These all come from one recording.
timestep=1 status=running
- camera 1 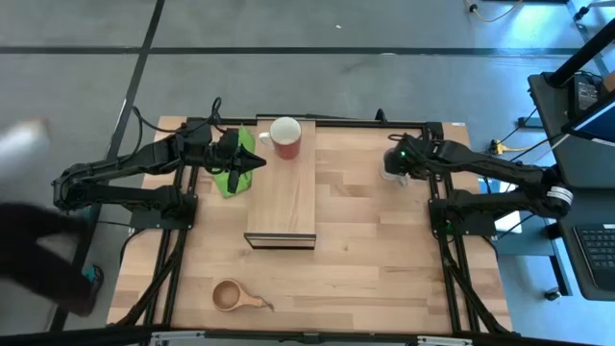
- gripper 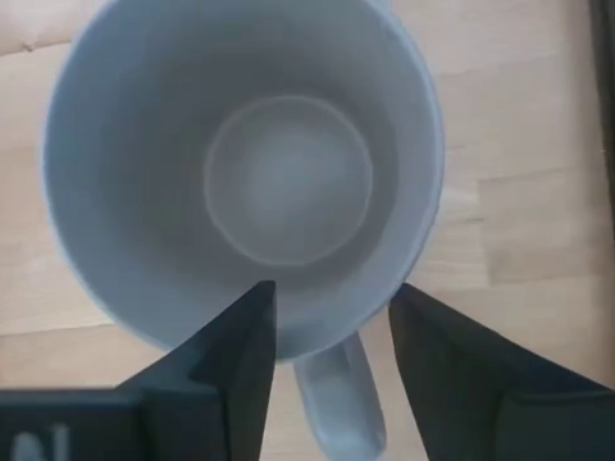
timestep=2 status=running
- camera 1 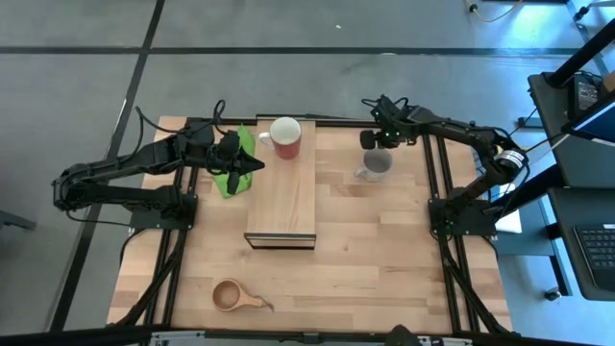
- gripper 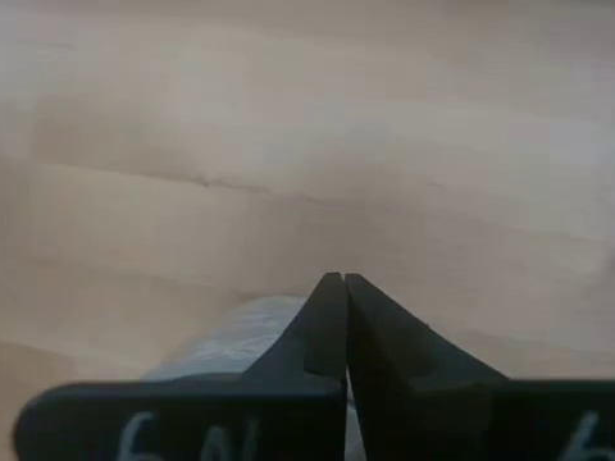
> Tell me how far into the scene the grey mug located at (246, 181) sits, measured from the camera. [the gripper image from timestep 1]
162 millimetres.
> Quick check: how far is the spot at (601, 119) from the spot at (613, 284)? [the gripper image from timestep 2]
66 millimetres.
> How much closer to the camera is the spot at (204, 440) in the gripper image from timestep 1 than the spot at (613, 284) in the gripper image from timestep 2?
122 millimetres.
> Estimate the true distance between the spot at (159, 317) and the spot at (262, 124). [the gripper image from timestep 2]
100 millimetres.
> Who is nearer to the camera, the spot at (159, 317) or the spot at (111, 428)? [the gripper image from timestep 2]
The spot at (111, 428).
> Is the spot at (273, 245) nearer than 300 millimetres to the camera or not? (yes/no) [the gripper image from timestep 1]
Yes.
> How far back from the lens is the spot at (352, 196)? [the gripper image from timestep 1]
159 millimetres.
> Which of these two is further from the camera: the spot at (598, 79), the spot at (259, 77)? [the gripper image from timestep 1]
The spot at (598, 79).
